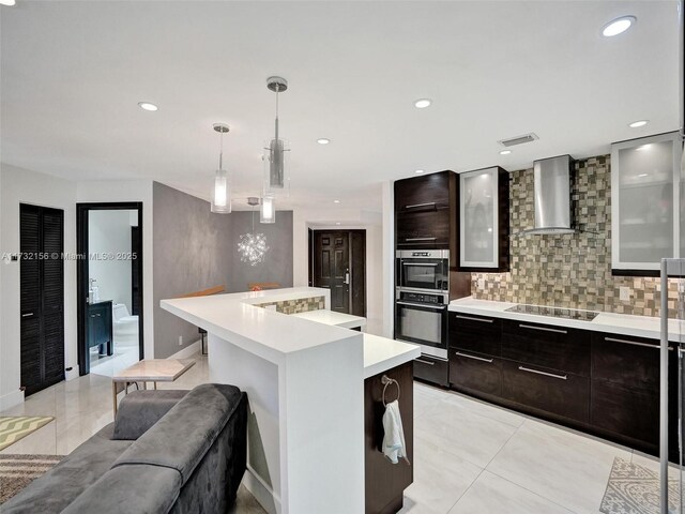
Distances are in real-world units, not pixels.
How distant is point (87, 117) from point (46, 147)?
1.09m

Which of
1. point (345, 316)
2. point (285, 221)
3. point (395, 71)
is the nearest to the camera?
point (395, 71)

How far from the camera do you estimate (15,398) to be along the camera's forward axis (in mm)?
3361

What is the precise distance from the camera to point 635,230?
8.93ft

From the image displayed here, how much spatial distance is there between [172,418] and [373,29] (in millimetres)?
1884

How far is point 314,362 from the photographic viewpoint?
1.26 metres

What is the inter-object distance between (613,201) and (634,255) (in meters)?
0.49

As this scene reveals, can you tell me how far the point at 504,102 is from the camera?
201 cm

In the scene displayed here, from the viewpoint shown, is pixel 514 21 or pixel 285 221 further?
pixel 285 221

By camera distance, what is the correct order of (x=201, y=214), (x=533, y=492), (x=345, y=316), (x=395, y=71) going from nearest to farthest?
(x=395, y=71)
(x=533, y=492)
(x=345, y=316)
(x=201, y=214)

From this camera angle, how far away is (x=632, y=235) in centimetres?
274

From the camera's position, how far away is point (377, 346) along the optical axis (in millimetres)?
1972

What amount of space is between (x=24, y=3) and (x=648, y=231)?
4.12 meters

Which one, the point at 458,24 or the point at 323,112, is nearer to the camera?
the point at 458,24

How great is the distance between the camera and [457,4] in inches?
48.9

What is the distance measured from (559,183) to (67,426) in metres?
5.20

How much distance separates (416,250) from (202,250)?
3842 mm

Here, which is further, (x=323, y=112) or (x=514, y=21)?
(x=323, y=112)

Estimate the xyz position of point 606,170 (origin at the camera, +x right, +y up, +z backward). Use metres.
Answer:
(2.56, 0.84, -3.09)

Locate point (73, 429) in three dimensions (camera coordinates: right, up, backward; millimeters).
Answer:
(-2439, -1566, -2883)

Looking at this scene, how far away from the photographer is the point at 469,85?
71.4 inches

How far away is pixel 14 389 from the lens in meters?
3.38

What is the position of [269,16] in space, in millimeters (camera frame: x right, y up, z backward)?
(-297, 974, -1289)
